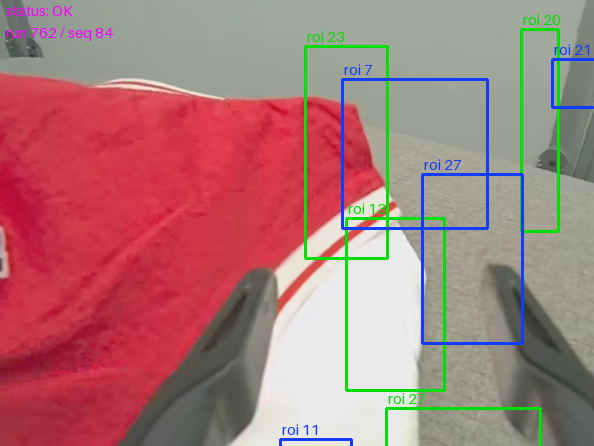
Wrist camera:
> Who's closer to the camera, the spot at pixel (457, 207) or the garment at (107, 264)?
the garment at (107, 264)
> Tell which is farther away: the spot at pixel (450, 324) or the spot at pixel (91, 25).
the spot at pixel (91, 25)
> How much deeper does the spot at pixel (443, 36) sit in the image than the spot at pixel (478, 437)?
45.7 cm
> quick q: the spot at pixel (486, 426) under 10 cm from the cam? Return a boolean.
false
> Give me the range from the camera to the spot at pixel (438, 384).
18.6 cm
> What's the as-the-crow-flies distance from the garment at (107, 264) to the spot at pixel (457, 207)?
19.1 cm
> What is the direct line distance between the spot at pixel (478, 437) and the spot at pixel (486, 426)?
0.5 cm
